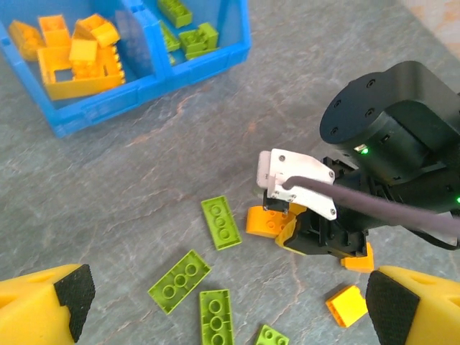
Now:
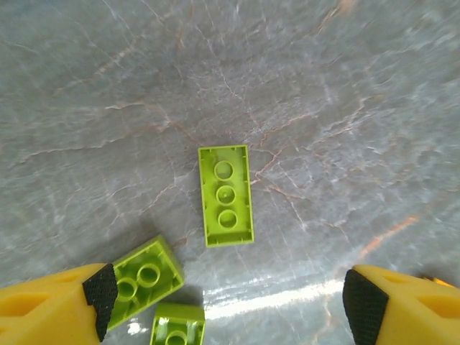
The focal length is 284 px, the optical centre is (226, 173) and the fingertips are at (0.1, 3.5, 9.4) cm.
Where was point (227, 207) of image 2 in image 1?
[223, 227]
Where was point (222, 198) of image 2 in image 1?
[219, 224]
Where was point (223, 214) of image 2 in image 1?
[222, 232]
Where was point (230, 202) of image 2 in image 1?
[223, 225]
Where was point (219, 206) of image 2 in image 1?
[218, 229]
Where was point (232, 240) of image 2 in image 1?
[230, 244]
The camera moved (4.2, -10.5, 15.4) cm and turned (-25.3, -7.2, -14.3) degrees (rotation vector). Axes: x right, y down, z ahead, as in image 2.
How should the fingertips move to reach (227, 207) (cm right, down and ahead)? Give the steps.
Same point in image 1: (223, 227)
Lens distortion: small
Corrected for the turn = (223, 227) rotated by (25.3, 7.2, 14.3) degrees = (262, 103)
Disparity in y = 103 - 207 = -104 px
Pixels from centre = 103 - 173 = -70 px
Depth = (focal length · move down - pixels from centre · move ahead) / disparity = (284 · (-10.5) - (-70) · 15.4) / (-104) = (-2982 - (-1078)) / (-104) = -1904 / (-104) = 18.3 cm
Right of the camera = (x - centre x) · depth / focal length = (227 - 226) · 18.3 / 284 = 0.1 cm
Down from the camera = (y - centre y) · depth / focal length = (207 - 173) · 18.3 / 284 = 2.2 cm
Offset = (right, down, depth) - fingertips = (0.1, 2.2, 18.3) - (0.1, 3.5, 9.4) = (0.0, -1.3, 8.9) cm
Between the fingers? no
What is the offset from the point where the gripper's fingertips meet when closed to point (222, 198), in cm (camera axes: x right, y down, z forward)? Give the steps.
Same point in image 1: (219, 224)
Lens distortion: small
Corrected for the turn = (219, 224) rotated by (25.3, 7.2, 14.3) degrees = (259, 99)
Disparity in y = 99 - 198 = -99 px
Pixels from centre = 99 - 173 = -74 px
Depth = (focal length · move down - pixels from centre · move ahead) / disparity = (284 · (-10.5) - (-74) · 15.4) / (-99) = (-2982 - (-1139.6)) / (-99) = -1842.4 / (-99) = 18.6 cm
Right of the camera = (x - centre x) · depth / focal length = (222 - 226) · 18.6 / 284 = -0.3 cm
Down from the camera = (y - centre y) · depth / focal length = (198 - 173) · 18.6 / 284 = 1.6 cm
Offset = (right, down, depth) - fingertips = (-0.3, 1.6, 18.6) - (0.1, 3.5, 9.4) = (-0.4, -1.9, 9.2) cm
Between the fingers? no
